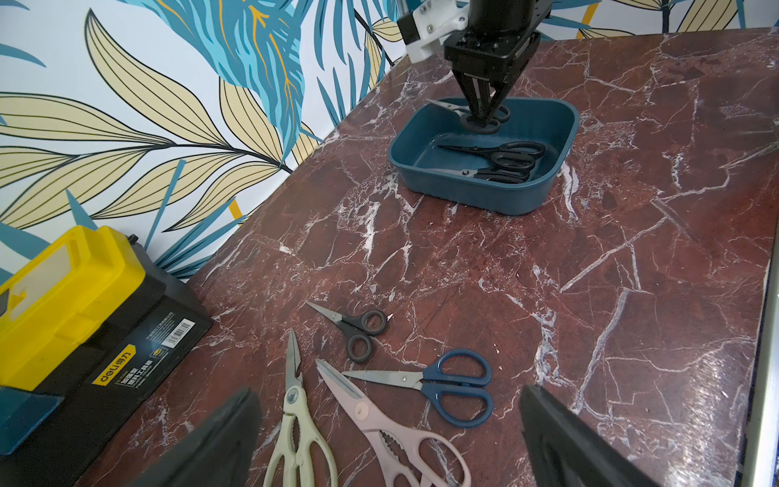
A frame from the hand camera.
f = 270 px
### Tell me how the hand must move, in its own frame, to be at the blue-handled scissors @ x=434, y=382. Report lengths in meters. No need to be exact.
Right: 0.05 meters, down: 0.17 meters, forward: 0.13 meters

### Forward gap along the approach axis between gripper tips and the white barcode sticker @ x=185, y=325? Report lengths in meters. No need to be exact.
0.25 meters

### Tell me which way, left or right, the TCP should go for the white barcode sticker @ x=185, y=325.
Left

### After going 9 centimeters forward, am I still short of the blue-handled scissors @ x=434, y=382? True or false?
True

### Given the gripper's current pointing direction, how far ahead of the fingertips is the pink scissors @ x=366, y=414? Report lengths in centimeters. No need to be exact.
12 centimeters

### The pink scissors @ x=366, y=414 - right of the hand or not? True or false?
False

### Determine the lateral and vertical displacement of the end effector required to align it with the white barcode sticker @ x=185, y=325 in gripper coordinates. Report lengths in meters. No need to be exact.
Left: 0.30 meters, down: 0.20 meters

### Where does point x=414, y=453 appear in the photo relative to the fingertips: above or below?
Below

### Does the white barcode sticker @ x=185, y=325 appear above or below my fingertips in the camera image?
Above

